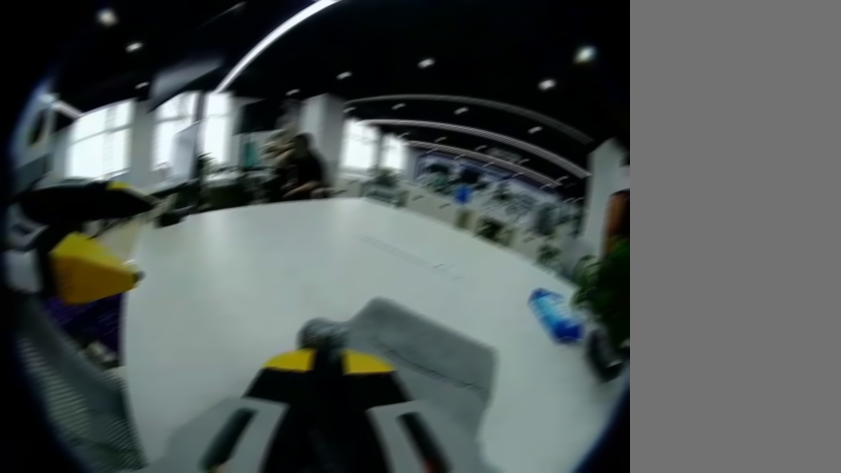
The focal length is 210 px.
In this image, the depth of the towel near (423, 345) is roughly 16.5 cm.
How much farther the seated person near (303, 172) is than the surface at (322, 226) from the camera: 137.8 cm.
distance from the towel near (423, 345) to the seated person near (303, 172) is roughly 206.7 cm
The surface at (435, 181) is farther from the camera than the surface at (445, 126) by 98.1 cm.
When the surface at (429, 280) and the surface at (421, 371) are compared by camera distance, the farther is the surface at (429, 280).
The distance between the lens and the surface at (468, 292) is 34.4 cm.
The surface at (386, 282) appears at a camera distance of 36.0 cm.
